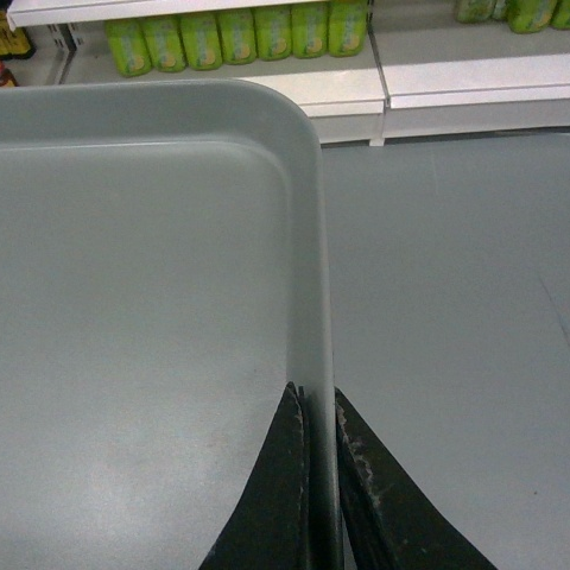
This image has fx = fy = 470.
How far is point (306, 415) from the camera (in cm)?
8.4
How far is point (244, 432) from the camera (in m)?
0.10
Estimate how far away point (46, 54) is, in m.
1.45
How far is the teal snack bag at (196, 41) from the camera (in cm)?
125.8
